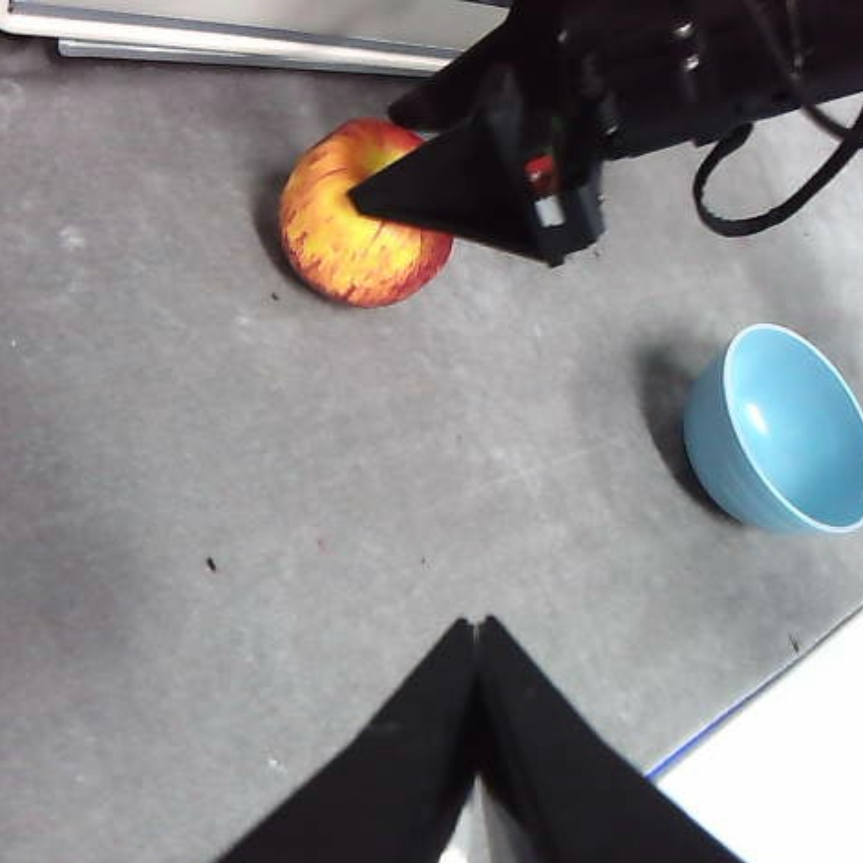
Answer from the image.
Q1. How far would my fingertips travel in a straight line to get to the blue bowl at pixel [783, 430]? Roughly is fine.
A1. approx. 429mm

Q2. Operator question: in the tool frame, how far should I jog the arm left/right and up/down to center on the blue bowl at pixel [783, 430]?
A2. right 185mm, down 102mm

